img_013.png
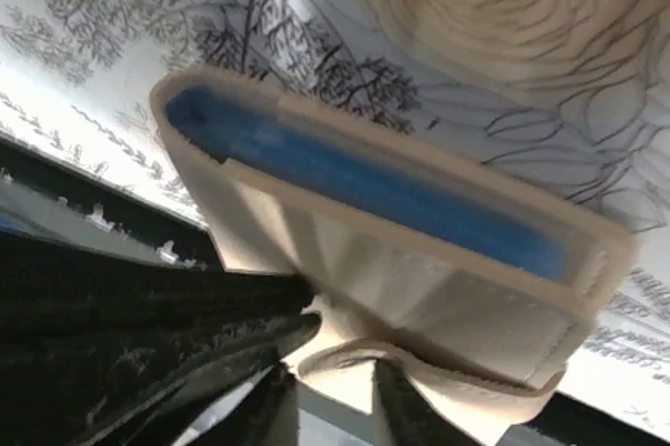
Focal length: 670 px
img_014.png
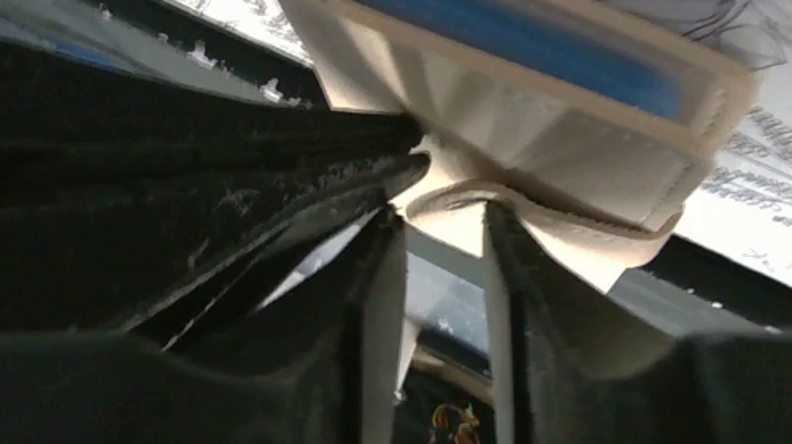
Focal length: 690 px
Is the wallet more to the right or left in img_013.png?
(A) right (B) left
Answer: (A) right
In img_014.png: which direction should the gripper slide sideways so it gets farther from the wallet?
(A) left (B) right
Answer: (A) left
